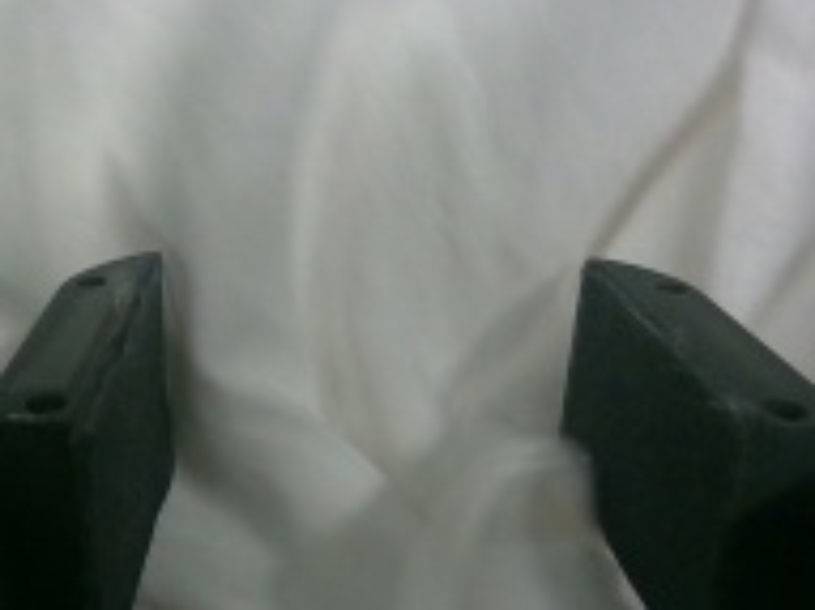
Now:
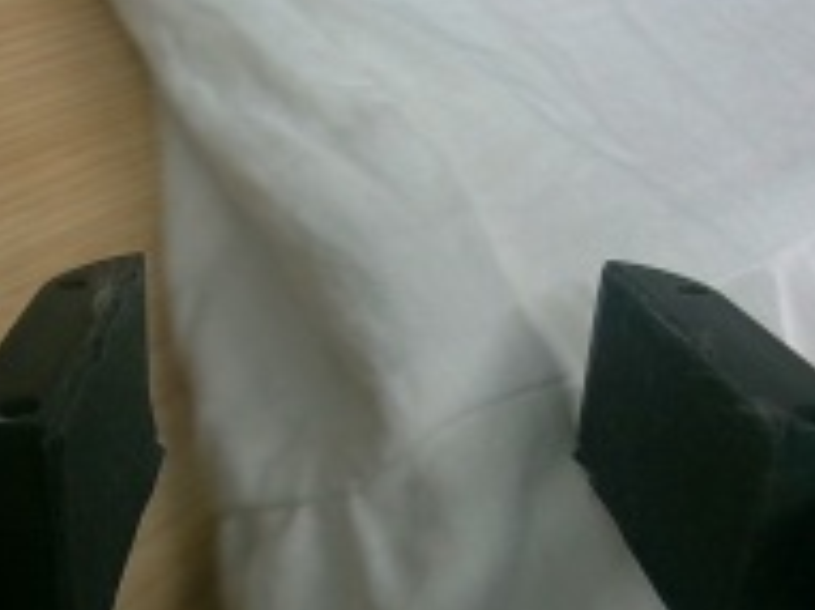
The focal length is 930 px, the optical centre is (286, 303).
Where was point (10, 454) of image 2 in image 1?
on the gripper
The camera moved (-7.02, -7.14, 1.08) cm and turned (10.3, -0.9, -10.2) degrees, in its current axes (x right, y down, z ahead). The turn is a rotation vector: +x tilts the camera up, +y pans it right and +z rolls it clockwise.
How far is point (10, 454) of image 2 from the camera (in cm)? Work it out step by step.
Match in image 1: it moves with the camera, so can't triangulate
Estimated depth ≈ 7.2 cm
